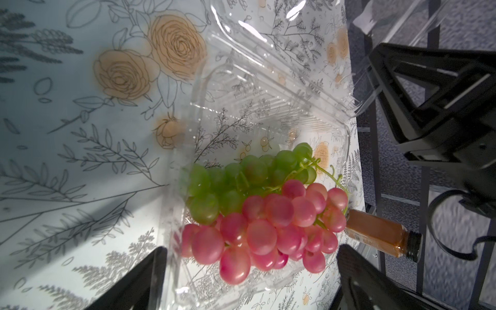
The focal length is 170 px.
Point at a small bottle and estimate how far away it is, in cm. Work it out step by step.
Location: (374, 230)
Opposite edges: (378, 249), (389, 220)
Size in the image = sqrt((389 - 378)^2 + (249 - 220)^2) = 31 px
Actual size: about 5.1 cm
Distance from the camera = focal length * actual size / size in the image = 170 * 5.1 / 31 = 28.0 cm
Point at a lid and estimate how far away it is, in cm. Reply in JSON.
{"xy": [416, 237], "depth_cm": 26.6}
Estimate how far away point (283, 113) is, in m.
0.197
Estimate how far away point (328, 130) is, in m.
0.267
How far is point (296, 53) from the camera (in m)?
0.201
